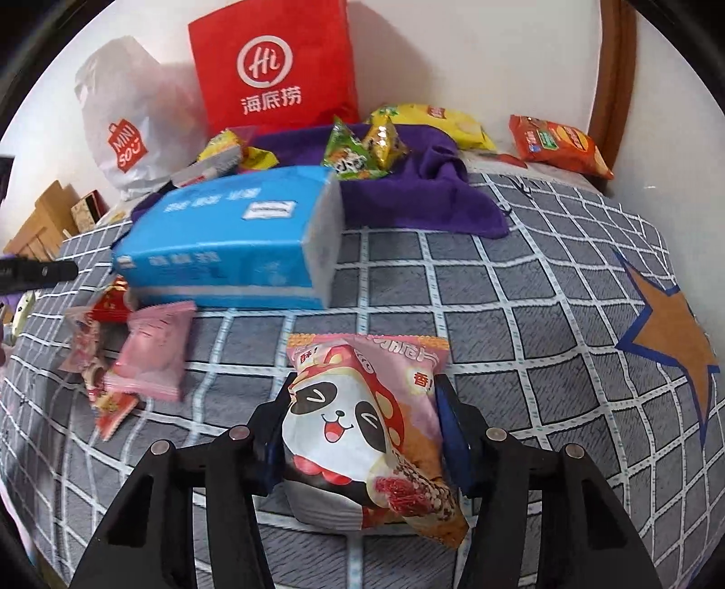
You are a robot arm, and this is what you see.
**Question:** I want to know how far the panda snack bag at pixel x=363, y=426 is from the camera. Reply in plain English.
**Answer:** Depth: 7.1 cm.

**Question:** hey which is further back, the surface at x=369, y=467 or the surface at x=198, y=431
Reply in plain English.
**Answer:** My answer is the surface at x=198, y=431.

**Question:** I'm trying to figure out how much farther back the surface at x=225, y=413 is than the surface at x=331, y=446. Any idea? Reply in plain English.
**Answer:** 5.2 cm behind.

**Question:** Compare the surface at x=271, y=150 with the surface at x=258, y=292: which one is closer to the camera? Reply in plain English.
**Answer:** The surface at x=258, y=292 is closer.

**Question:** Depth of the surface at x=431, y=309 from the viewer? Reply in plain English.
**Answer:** Roughly 15.7 cm.

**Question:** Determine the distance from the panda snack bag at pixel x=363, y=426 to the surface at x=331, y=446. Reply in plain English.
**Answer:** My estimate is 1.0 cm.

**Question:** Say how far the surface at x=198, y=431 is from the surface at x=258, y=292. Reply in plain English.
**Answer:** They're about 8.4 cm apart.

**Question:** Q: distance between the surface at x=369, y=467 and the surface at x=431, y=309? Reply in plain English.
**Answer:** Looks like 10.7 cm.

